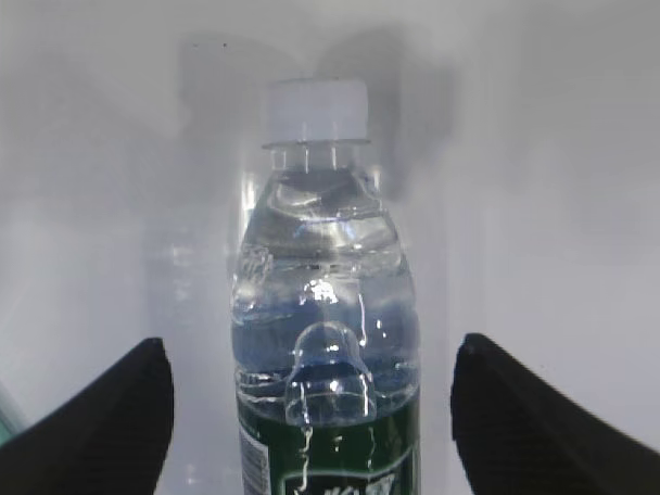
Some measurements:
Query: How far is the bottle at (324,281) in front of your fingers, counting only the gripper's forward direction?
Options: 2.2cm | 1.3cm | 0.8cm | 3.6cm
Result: 3.6cm
